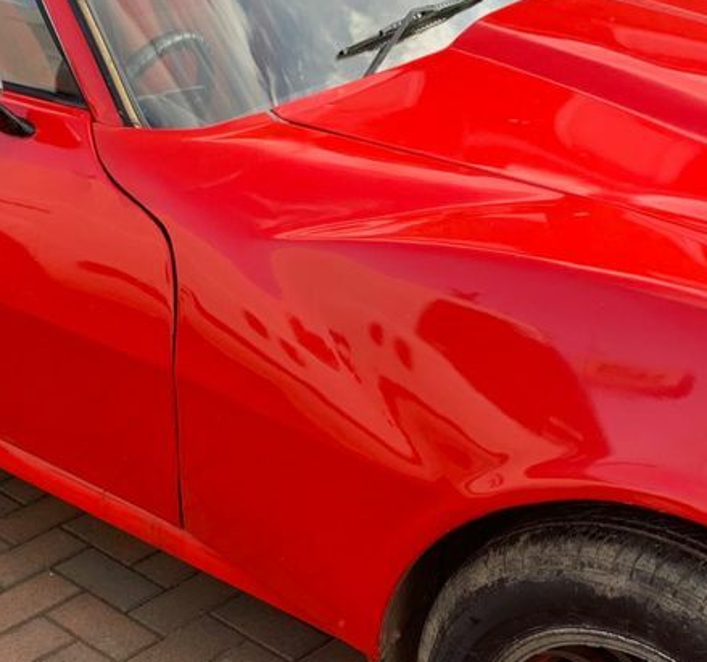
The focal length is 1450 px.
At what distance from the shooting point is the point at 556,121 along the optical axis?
8.45 feet

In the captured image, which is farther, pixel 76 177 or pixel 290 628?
pixel 290 628

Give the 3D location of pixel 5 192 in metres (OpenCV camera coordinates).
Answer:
(-0.64, -0.26, 2.65)

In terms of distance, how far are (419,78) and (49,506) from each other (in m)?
1.50

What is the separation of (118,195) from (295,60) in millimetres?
461

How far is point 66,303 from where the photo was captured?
2.58m

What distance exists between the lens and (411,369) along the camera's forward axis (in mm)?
2209

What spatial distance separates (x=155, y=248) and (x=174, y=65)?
0.39 metres

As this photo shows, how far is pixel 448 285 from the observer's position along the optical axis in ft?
7.16

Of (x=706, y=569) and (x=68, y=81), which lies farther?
(x=68, y=81)

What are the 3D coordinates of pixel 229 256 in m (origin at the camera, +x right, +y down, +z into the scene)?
(-0.20, -0.12, 2.39)

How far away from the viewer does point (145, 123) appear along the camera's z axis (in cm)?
257

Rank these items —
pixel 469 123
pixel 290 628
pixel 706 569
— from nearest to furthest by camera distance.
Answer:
pixel 706 569, pixel 469 123, pixel 290 628

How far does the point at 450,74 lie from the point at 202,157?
54 centimetres

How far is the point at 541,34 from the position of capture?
2.87 metres

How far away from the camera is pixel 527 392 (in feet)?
6.91

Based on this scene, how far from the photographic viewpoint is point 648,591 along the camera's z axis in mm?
2063

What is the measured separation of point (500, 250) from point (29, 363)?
101 centimetres

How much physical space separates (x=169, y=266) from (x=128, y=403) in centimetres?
29

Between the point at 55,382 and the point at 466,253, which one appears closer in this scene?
the point at 466,253

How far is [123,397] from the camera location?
2579 millimetres

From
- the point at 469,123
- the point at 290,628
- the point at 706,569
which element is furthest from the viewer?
the point at 290,628

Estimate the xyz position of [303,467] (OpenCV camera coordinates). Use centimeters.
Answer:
(-8, 22, 237)
